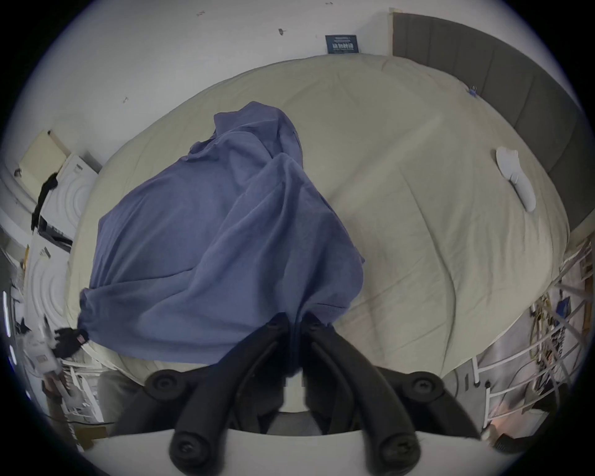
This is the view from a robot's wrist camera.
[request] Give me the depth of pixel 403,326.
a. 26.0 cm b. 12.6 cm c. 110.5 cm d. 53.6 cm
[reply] b
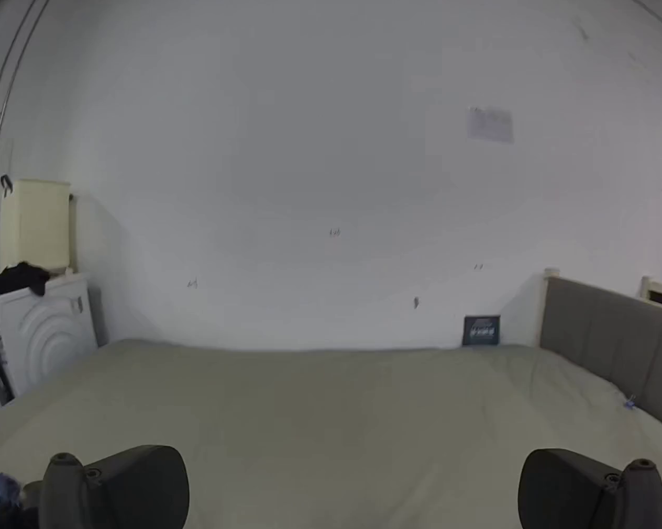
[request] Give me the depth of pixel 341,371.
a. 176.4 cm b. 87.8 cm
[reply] b
